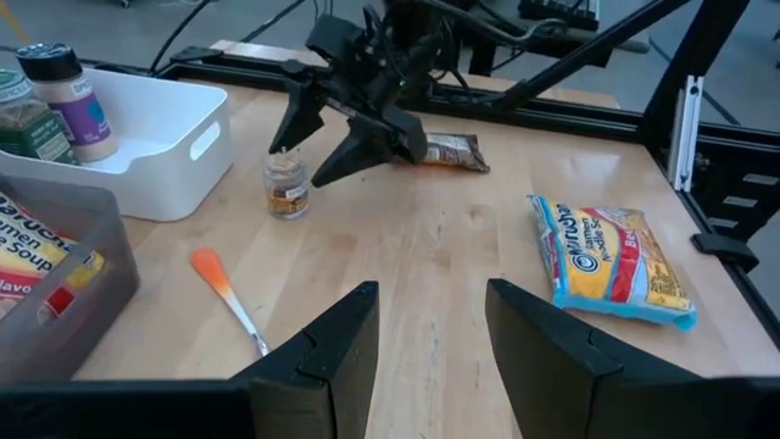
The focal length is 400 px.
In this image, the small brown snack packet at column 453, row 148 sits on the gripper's right.
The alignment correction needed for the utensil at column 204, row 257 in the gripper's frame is 17.6 centimetres left and 9.0 centimetres down.
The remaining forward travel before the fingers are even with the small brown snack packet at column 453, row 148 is 39.9 centimetres.
